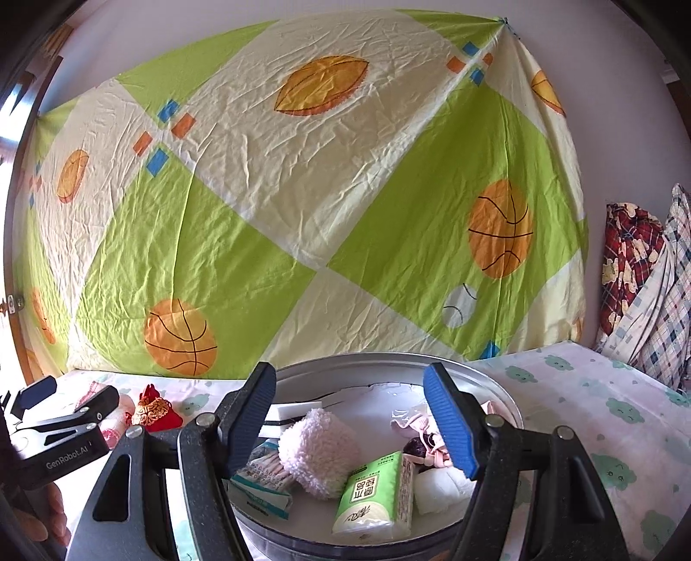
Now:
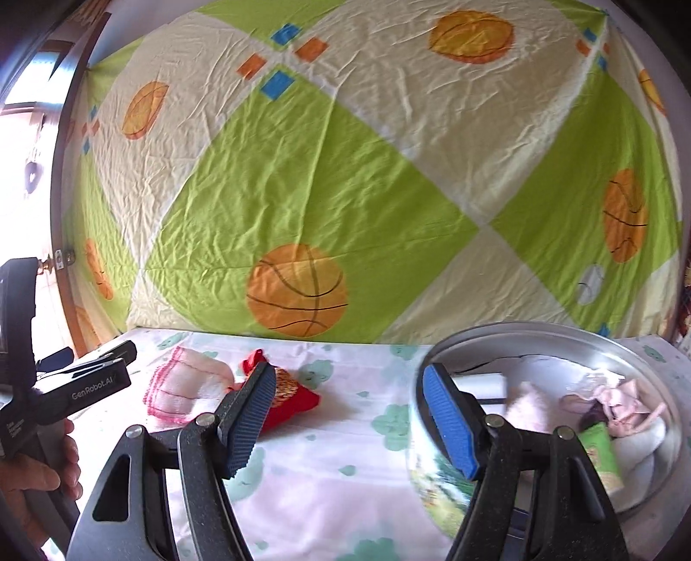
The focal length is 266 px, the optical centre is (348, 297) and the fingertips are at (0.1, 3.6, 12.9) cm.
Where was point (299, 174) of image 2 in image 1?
[170, 241]
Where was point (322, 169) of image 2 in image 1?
[184, 236]
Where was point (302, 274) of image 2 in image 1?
[178, 323]
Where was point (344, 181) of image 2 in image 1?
[200, 245]
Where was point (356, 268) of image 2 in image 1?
[215, 316]
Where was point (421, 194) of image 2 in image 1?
[259, 249]
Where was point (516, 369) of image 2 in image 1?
[361, 398]
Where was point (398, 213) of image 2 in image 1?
[240, 268]
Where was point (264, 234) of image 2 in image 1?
[150, 291]
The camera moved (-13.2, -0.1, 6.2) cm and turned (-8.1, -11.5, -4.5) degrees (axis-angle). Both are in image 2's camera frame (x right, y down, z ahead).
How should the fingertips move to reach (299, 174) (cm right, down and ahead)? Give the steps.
Same point in image 1: (170, 241)
Lens distortion: too large to triangulate
Depth by eye ≈ 29.6 cm
Right of the camera ≈ -5.9 cm
Down from the camera ≈ -15.0 cm
From the fingertips = (right, down, depth) − fingertips = (-5.9, -15.0, 29.6) − (0.1, 3.6, 12.9) = (-6.0, -18.6, 16.7) cm
Between the fingers? no
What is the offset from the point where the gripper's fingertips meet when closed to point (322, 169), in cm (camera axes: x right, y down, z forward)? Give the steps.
Same point in image 1: (184, 236)
Lens distortion: too large to triangulate
Depth by eye ≈ 29.0 cm
Right of the camera ≈ -3.1 cm
Down from the camera ≈ -15.2 cm
From the fingertips = (right, down, depth) − fingertips = (-3.1, -15.2, 29.0) − (0.1, 3.6, 12.9) = (-3.2, -18.8, 16.1) cm
Between the fingers? no
